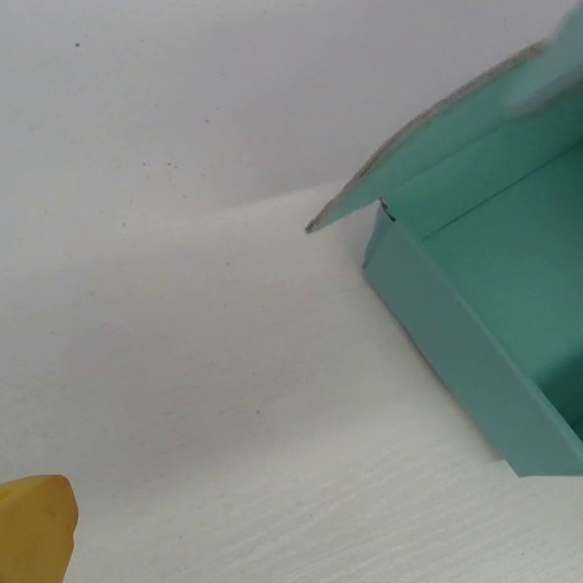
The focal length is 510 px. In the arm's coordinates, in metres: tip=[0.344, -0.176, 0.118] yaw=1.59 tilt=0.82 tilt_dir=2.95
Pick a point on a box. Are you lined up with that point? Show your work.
Box: at (538, 299)
Spot straight below the gripper: (263, 497)
Error right in the picture ≈ 0.114 m
Error up in the picture ≈ 0.080 m
Picture right, in the arm's axes = (cos(yaw), sin(yaw)) = (cos(1.59), sin(1.59)) = (-0.019, 1.000)
Picture up, in the arm's axes = (-sin(yaw), cos(yaw)) = (-1.000, -0.019)
Move = error right × picture right + error up × picture up = 0.114 × (-0.019, 1.000) + 0.080 × (-1.000, -0.019) = (-0.082, 0.112) m
Goal = tip + move = (0.344, -0.176) + (-0.082, 0.112) = (0.262, -0.064) m
Distance to move = √((-0.082)² + 0.112²) = 0.139 m
Lined up (within 0.02 m)? 0.139 ≥ 0.02, so no
